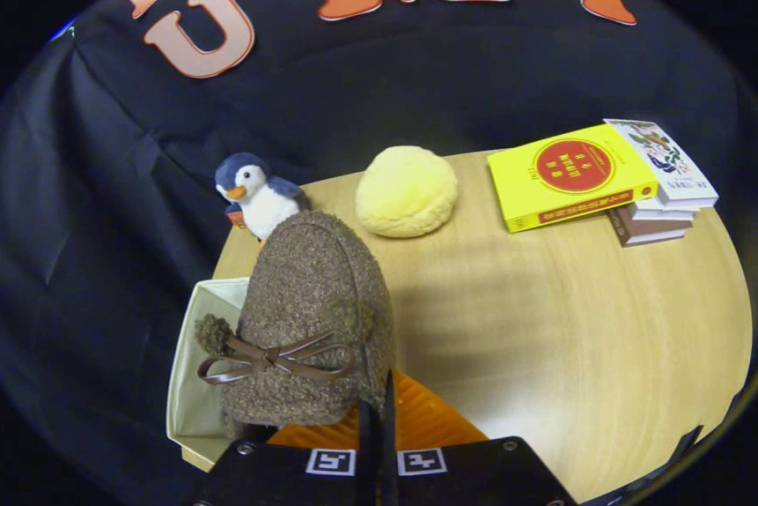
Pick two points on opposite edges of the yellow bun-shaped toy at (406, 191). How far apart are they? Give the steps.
Real span ~ 16.2 cm
Edge pixels: (356, 191), (457, 191)
Span in pixels = 457 - 356 = 101 px
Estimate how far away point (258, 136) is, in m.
0.694
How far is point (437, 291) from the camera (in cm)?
43.1
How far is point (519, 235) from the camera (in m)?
0.429
